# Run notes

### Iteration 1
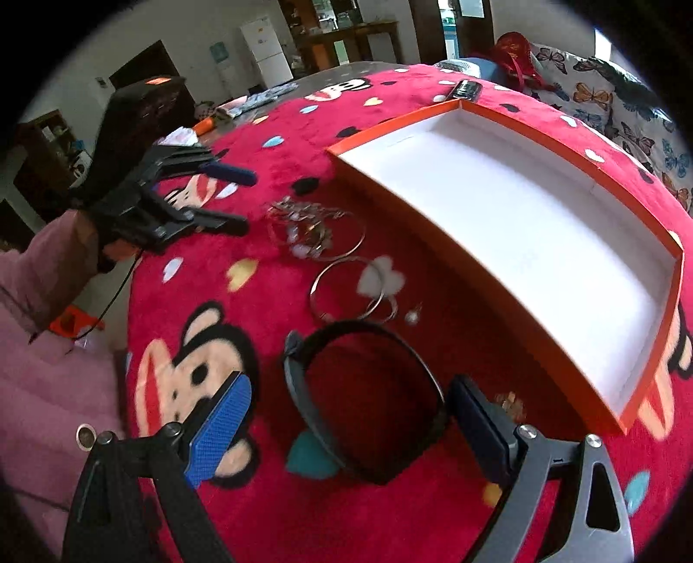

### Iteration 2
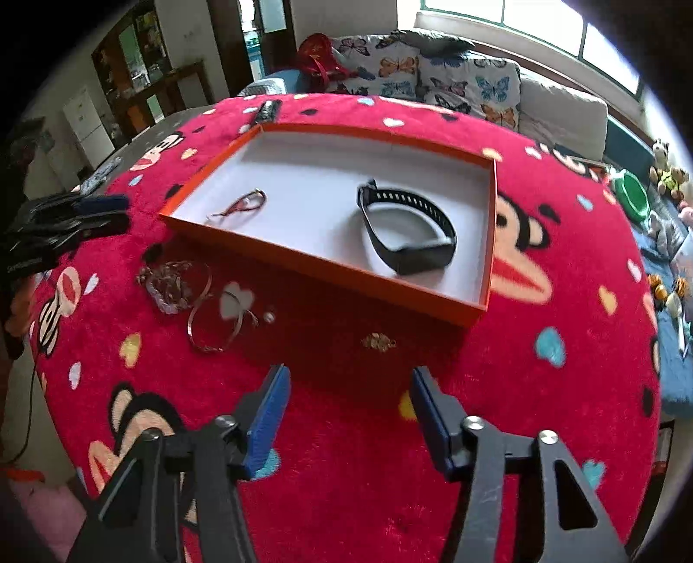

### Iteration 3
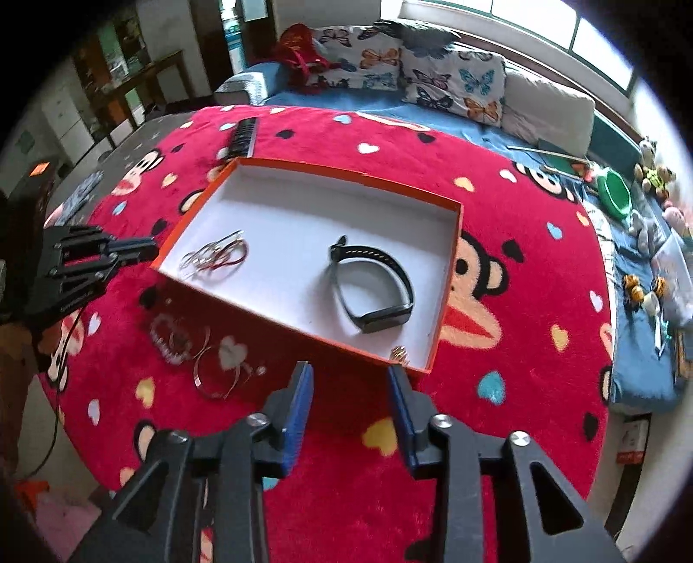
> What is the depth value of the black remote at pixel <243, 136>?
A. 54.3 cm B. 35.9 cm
B
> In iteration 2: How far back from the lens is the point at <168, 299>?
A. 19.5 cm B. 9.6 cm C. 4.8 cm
A
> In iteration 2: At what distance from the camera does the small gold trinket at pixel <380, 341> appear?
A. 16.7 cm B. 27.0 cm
A
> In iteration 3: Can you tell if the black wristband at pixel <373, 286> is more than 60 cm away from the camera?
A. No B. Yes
A
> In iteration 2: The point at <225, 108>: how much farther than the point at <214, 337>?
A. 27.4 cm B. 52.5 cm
A
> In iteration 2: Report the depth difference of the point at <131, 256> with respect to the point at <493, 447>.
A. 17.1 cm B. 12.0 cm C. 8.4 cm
A
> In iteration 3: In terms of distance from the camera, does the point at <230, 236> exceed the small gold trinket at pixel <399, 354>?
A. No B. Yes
B
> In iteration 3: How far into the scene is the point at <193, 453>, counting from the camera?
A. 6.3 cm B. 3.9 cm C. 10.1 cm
A
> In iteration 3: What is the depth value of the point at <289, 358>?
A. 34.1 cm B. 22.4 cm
B
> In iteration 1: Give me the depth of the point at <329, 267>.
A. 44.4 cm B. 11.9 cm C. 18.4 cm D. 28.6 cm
C
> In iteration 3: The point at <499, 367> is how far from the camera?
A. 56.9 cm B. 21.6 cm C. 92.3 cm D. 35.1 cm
B
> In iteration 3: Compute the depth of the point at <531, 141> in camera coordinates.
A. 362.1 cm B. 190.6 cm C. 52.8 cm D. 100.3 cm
D
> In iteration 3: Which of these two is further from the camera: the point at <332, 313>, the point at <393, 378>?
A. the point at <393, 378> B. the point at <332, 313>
B
